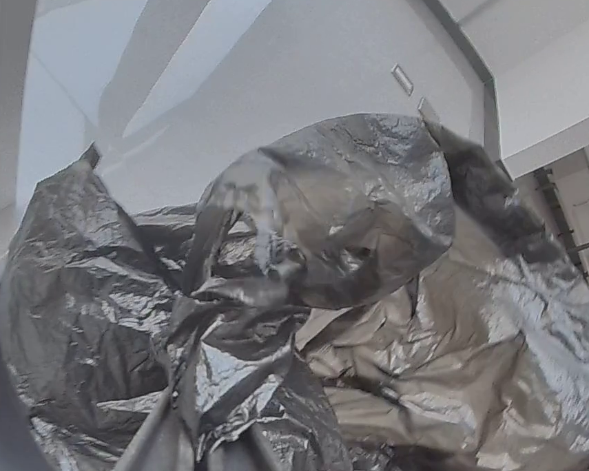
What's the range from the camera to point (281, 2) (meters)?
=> about 0.910 m
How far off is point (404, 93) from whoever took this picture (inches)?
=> about 49.6 in
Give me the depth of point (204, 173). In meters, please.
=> about 0.559 m
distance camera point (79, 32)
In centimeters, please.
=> about 45.9 cm
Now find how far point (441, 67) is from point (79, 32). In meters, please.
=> about 1.871 m
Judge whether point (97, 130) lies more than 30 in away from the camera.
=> no
